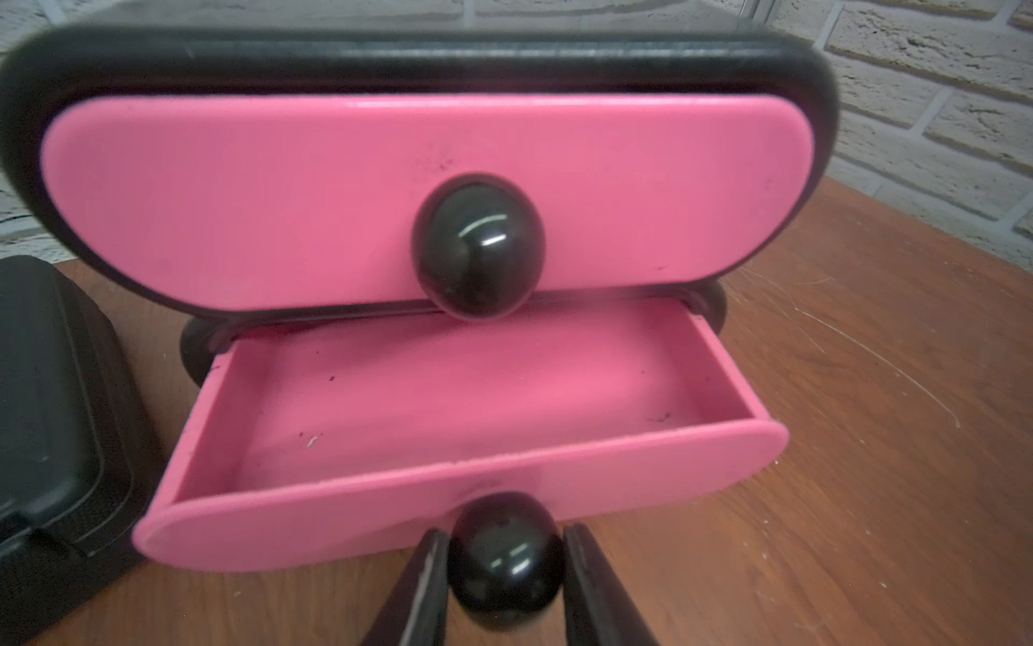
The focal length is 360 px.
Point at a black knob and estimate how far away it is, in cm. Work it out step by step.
Location: (479, 232)
Edge pixels: (411, 247), (544, 247)
Span in pixels = 544 - 411 = 133 px
Physical span: about 2.8 cm
Depth = focal length * physical span / span in pixels = 360 * 2.8 / 133 = 7.6 cm
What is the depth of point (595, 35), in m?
0.073
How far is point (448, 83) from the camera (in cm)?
7.2
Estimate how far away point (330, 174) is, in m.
0.076
